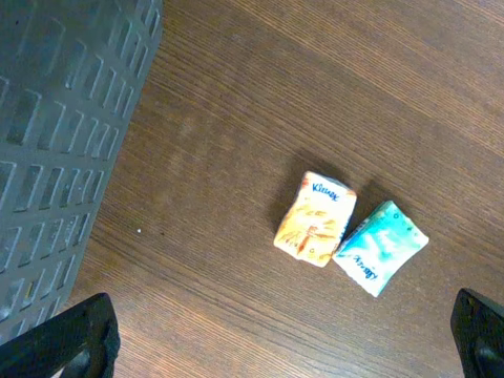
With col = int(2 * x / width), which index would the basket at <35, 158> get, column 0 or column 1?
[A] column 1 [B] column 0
[B]
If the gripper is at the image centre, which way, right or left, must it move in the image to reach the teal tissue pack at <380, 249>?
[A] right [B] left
[A]
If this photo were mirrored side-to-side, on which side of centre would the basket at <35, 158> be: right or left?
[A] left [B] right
[B]
